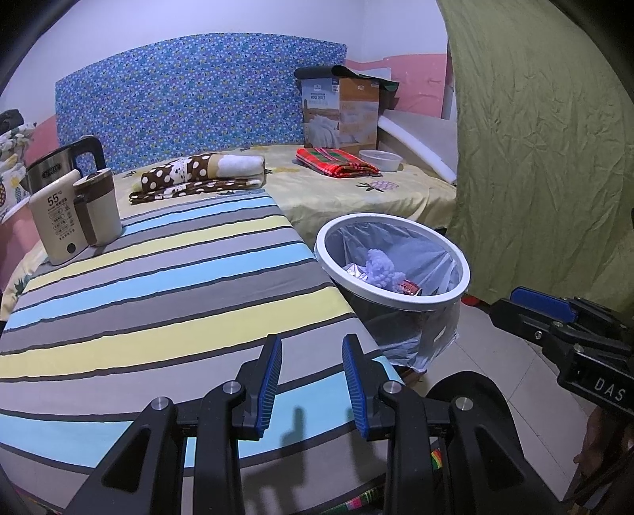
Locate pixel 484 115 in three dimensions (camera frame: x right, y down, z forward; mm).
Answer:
(707, -672, 654)

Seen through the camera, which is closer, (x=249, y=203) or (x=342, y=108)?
(x=249, y=203)

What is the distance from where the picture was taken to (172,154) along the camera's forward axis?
44.81 inches

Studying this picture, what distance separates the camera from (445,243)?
380 mm

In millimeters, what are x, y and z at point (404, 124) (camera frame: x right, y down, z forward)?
(504, -858, 1098)

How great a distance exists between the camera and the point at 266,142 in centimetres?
137.4

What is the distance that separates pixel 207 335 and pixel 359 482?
182mm

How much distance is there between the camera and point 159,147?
1.071 m

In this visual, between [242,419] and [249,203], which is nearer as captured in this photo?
[242,419]

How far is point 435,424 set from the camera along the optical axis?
2.38 inches

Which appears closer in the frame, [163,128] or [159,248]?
[159,248]

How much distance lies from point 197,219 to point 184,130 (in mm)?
1151

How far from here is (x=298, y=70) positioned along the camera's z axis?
1.081 metres

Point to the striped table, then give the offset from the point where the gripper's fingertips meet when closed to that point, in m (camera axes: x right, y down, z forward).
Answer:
(159, 301), offset (-0.179, -0.007, 0.109)

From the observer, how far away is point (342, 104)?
102.2cm

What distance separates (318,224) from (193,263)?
1.492ft

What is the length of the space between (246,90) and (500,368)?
6.299ft

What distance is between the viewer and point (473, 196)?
840mm
